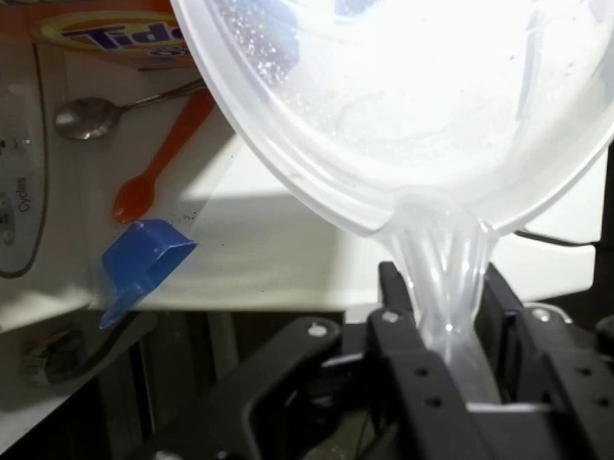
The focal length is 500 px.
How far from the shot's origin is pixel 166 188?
1.734ft

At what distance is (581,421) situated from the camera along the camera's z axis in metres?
0.081

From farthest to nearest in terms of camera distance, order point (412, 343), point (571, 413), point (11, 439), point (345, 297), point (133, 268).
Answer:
point (11, 439) → point (345, 297) → point (133, 268) → point (412, 343) → point (571, 413)

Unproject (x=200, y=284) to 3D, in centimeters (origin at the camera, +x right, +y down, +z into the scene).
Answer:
(-11.2, 5.9, 54.6)

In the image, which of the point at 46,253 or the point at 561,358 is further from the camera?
the point at 46,253

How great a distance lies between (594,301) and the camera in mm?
1351

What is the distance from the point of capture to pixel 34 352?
0.953m

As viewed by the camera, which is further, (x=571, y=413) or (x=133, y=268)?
(x=133, y=268)

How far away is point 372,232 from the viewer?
0.169 metres

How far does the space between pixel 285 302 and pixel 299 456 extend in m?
0.422

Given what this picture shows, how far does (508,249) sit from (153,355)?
1.159 meters

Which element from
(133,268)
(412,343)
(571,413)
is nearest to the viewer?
(571,413)

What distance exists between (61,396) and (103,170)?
2.271 ft

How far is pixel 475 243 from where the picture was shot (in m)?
0.155

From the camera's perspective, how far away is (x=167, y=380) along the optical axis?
143.9 centimetres

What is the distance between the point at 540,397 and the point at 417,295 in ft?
0.156

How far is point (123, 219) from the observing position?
1.734ft

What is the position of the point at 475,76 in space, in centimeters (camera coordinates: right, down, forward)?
(7.2, -6.6, 21.0)

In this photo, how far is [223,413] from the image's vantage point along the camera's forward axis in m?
0.094

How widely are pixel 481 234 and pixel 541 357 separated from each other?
58mm

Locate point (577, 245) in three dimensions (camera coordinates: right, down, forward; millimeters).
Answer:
(307, 17, 546)

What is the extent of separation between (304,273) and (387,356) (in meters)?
0.426

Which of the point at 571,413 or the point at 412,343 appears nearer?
the point at 571,413
